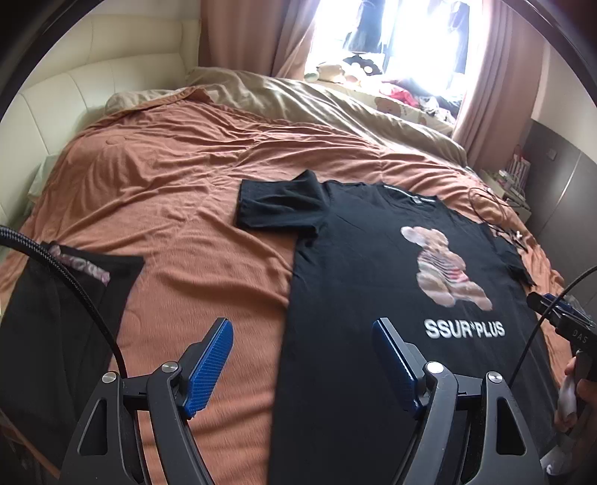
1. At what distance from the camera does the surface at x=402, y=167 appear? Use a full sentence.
The surface at x=402, y=167 sits 24.8 in from the camera.
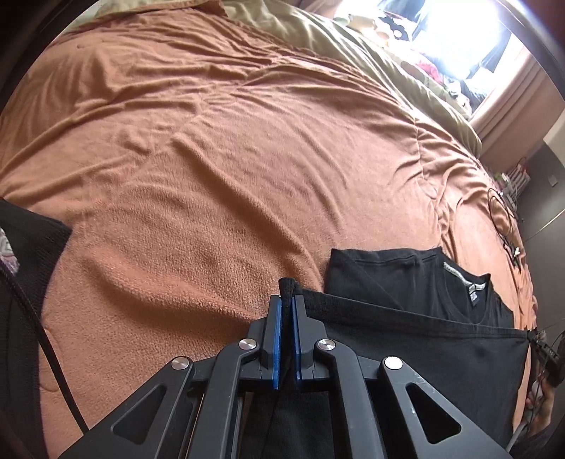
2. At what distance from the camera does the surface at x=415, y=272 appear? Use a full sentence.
The surface at x=415, y=272 sits 7.9 in from the camera.
